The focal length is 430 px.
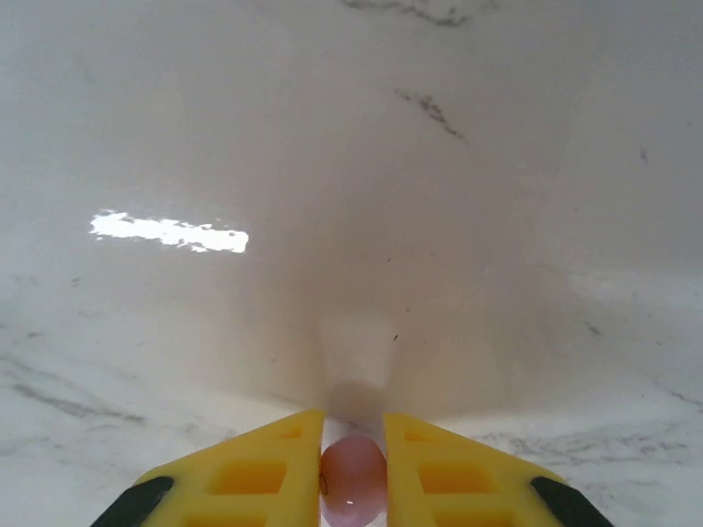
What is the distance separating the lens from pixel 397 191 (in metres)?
0.068

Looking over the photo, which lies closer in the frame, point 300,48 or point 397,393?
point 300,48

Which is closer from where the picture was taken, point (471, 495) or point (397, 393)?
point (471, 495)

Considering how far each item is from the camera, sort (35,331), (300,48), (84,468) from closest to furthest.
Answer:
(300,48), (35,331), (84,468)

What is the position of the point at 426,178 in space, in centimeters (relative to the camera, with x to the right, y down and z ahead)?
(1.2, -1.4, 6.7)

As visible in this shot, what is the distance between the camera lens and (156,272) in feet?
0.258

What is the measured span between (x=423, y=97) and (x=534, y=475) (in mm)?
58

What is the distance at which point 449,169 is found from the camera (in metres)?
0.066

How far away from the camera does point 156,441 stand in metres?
0.107

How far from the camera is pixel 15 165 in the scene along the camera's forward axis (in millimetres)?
69

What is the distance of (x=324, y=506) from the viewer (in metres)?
0.089

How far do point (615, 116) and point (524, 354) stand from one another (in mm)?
46

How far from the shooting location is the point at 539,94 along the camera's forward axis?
0.059 m

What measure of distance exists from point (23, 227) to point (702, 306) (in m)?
0.121

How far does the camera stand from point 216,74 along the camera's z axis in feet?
0.197

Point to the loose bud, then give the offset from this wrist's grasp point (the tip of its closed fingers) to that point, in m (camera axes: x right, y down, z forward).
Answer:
(353,472), offset (0.000, 0.006, -0.006)

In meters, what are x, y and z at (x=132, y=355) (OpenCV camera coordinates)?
(-0.046, 0.019, 0.091)

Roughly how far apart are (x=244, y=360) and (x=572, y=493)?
62 mm
